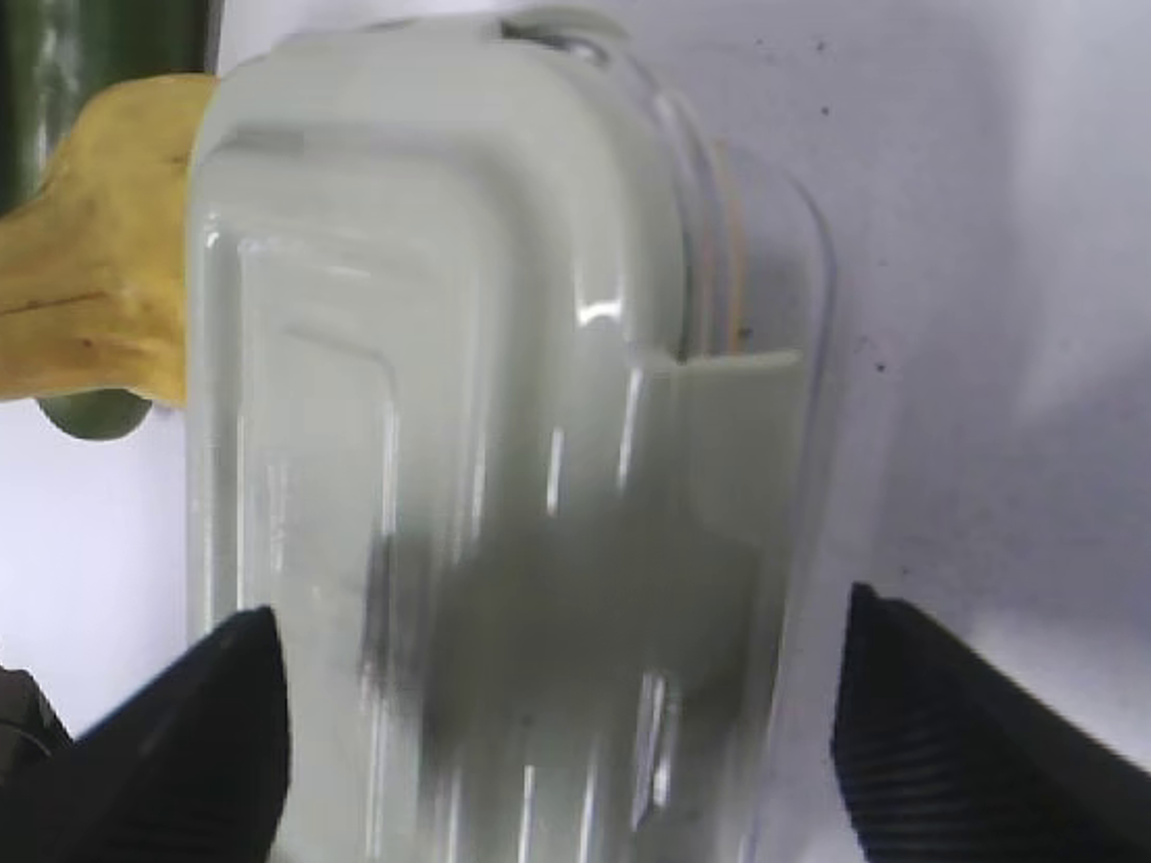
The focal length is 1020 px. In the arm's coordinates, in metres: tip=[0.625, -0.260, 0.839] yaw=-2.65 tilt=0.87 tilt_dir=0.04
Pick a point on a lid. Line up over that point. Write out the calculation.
Lid: pixel (508, 520)
Where the gripper would land: (565, 675)
Gap right in the image ≈ 0.010 m (as if seen from straight overhead; perspective puts the point's pixel left of the landing spot)
Gap up in the image ≈ 0.021 m
Image right, in the arm's axes = (cos(yaw), sin(yaw)) = (cos(-2.65), sin(-2.65)) = (-0.882, -0.472)
Image up, in the arm's axes = (-sin(yaw), cos(yaw)) = (0.472, -0.882)
Move = gap right × image right + gap up × image up = 0.010 × (-0.882, -0.472) + 0.021 × (0.472, -0.882) = (0.001, -0.023) m
Target = tip + move = (0.625, -0.260) + (0.001, -0.023) = (0.626, -0.283) m
Length of the move = √(0.001² + (-0.023)²) = 0.023 m
Already lined up (within 0.02 m)? 0.023 ≥ 0.02, so no
